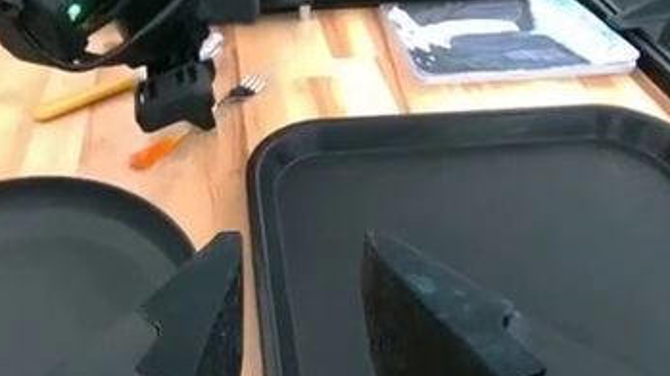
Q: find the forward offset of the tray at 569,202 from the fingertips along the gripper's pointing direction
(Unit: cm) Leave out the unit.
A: 33.1
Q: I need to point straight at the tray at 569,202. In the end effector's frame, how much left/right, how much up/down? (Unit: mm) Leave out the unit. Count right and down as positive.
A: 231, 147
